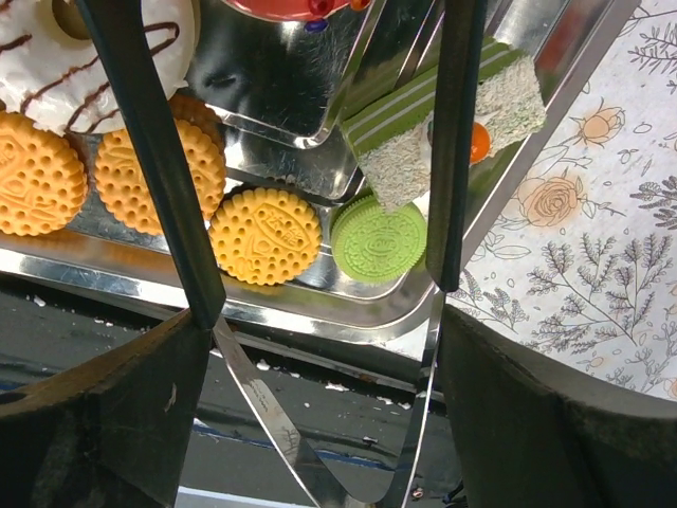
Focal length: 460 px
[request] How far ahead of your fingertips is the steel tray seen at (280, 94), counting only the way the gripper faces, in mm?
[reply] approximately 77 millimeters
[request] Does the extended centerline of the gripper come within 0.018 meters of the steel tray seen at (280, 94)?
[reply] nope
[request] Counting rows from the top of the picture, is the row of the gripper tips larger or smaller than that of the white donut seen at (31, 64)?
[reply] larger
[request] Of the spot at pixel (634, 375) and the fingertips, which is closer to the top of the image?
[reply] the fingertips
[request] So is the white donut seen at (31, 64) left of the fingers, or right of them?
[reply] left
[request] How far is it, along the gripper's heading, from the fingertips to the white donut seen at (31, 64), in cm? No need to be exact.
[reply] approximately 4 centimeters
